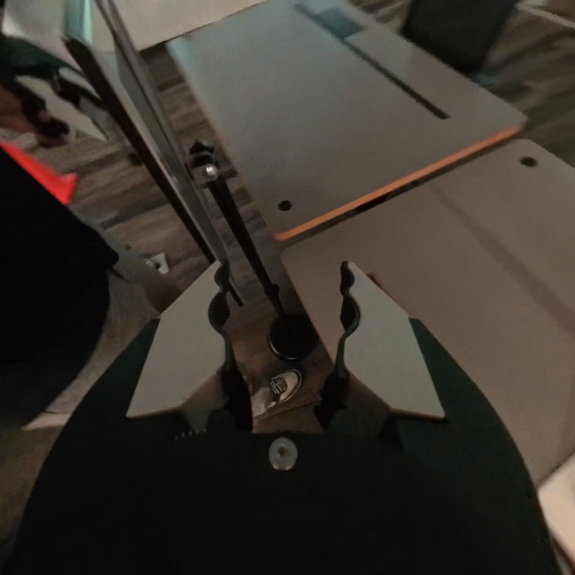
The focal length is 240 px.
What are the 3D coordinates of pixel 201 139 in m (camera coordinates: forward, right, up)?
(1.938, -0.692, 1.192)

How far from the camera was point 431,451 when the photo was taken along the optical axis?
0.175ft

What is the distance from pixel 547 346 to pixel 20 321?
0.808 metres

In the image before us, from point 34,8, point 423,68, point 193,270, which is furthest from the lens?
point 34,8

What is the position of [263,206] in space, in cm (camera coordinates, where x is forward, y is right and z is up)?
(64.6, -6.5, 21.8)

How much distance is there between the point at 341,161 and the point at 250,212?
989 mm

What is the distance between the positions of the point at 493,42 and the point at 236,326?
154.2 cm

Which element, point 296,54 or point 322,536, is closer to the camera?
point 322,536

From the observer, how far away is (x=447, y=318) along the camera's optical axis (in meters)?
0.501

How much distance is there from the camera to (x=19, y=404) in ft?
0.929

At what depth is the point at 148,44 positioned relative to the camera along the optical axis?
2.575m

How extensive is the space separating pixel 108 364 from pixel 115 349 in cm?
2.5

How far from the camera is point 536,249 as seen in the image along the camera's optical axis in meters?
0.534

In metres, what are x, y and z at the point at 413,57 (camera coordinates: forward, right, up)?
(0.820, 0.427, 0.780)

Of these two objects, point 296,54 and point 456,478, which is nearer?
point 456,478

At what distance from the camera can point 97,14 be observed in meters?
0.147

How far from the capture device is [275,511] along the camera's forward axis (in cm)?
4.2

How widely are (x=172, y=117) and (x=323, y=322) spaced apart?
2.468 metres

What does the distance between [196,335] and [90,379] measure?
391mm

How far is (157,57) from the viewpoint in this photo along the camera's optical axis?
259.2 cm

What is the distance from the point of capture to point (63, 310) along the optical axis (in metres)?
0.313

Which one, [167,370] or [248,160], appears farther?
[248,160]

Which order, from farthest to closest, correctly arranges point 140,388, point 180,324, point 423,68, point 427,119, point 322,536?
point 423,68, point 427,119, point 180,324, point 140,388, point 322,536
